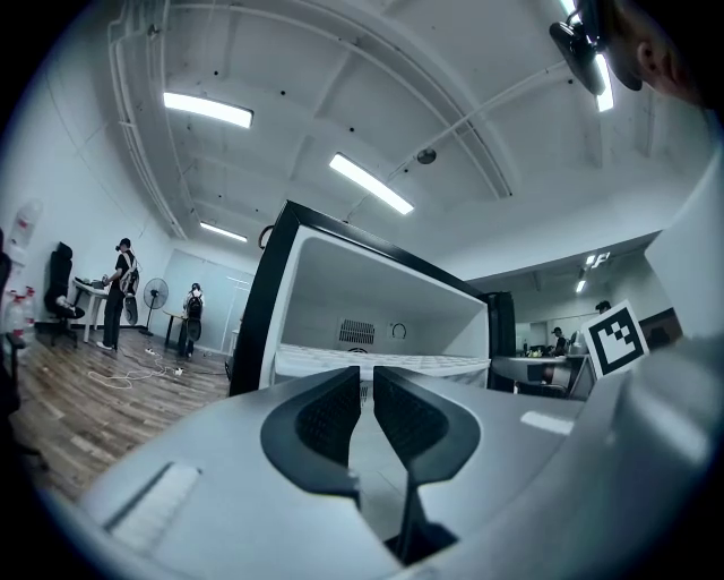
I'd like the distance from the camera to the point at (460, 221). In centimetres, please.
Estimated at 279.8 centimetres.
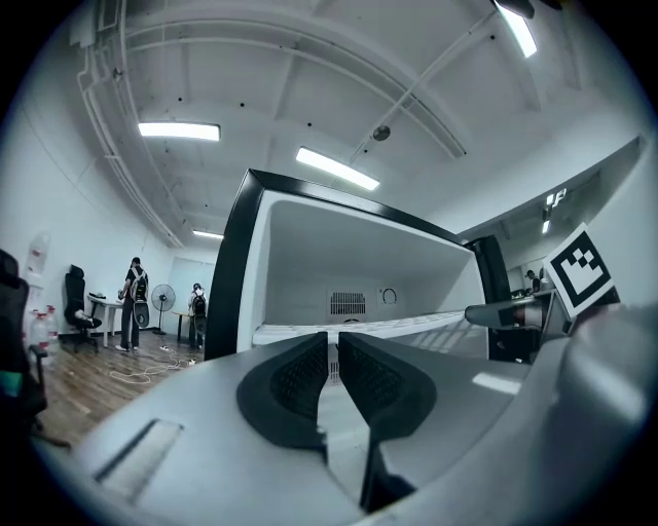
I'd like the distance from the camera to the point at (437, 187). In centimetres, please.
Estimated at 237.8 centimetres.
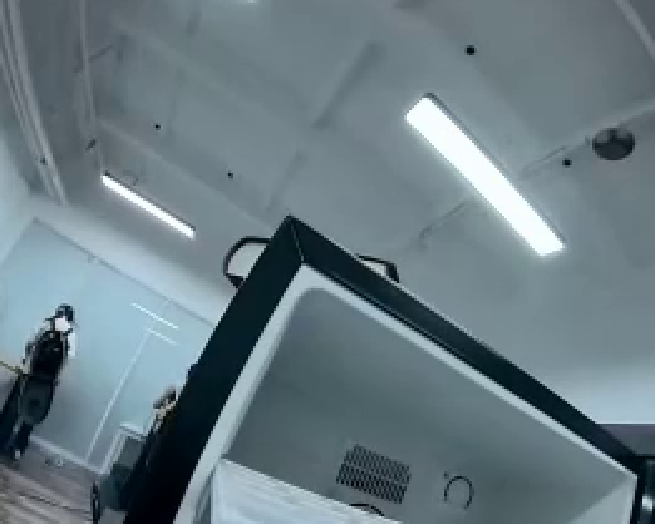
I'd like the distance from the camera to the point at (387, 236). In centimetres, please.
Estimated at 408.5 centimetres.
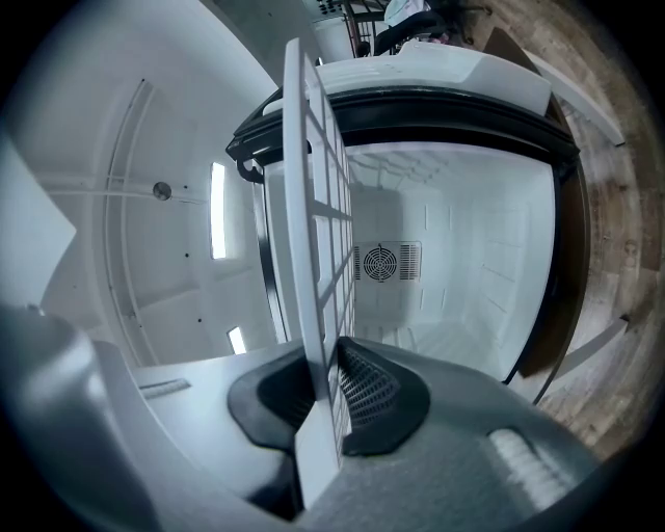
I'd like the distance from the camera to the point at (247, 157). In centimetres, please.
Estimated at 15.7 centimetres.
